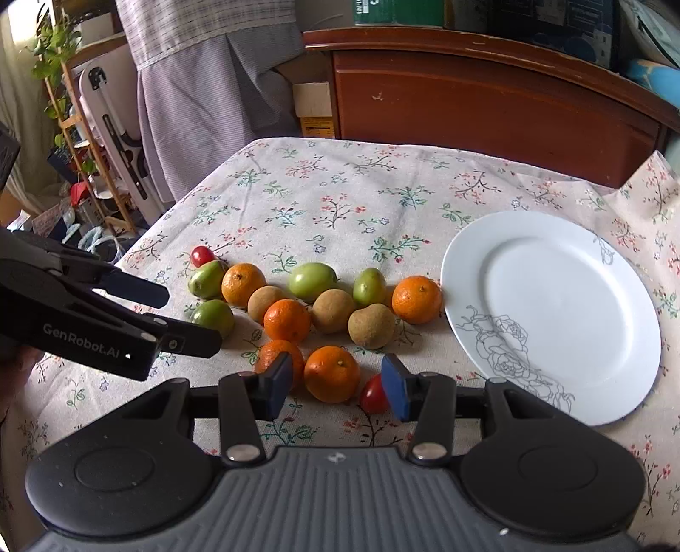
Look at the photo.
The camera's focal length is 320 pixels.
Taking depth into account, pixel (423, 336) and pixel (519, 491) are 7 in apart.
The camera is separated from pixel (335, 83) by 15 in.
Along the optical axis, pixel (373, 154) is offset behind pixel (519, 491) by 13 in.
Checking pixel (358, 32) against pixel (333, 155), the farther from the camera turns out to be pixel (333, 155).
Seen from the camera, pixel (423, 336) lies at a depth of 8 in.
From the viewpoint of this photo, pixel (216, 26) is 16 in away.
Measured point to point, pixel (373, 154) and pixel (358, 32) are 6 in apart.
